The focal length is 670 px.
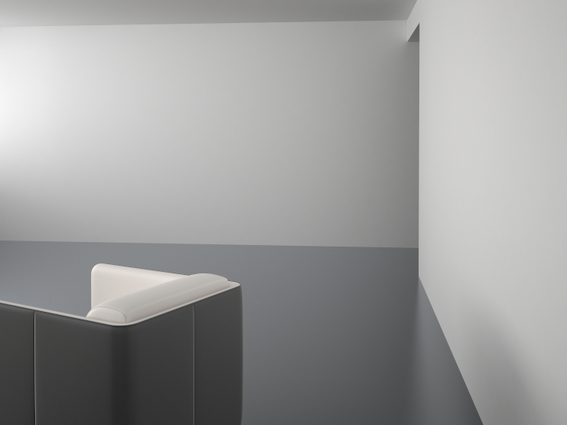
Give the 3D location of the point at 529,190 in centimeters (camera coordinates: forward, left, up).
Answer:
(225, -82, 7)

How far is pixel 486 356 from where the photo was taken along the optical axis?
3041 millimetres

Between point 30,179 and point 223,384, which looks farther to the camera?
point 30,179

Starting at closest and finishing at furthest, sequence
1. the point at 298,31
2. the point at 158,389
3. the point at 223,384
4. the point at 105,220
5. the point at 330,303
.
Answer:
the point at 158,389
the point at 223,384
the point at 330,303
the point at 298,31
the point at 105,220

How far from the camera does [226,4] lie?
6.24m

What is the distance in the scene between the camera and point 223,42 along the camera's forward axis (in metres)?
7.44

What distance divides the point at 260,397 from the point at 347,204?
14.0ft

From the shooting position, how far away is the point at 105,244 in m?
7.72

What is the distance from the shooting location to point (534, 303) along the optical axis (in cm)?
222

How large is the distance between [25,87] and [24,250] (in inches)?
74.3

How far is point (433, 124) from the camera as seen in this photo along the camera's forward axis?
16.0 ft

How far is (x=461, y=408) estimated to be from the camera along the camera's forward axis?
3314 mm

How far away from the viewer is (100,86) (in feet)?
25.1

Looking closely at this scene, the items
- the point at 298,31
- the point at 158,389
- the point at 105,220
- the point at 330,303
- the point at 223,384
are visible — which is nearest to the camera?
the point at 158,389

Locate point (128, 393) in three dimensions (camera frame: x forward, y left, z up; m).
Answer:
(2.38, 0.53, -0.61)

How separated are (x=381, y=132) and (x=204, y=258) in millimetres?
2352

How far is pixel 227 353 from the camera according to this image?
2.86 metres

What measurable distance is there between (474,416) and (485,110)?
4.63 ft

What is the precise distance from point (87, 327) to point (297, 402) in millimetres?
1334

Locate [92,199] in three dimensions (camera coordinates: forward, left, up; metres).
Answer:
(7.82, 2.20, 0.16)

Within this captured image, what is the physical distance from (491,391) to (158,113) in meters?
5.54

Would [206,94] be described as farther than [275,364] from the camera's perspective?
Yes

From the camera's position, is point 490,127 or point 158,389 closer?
point 158,389
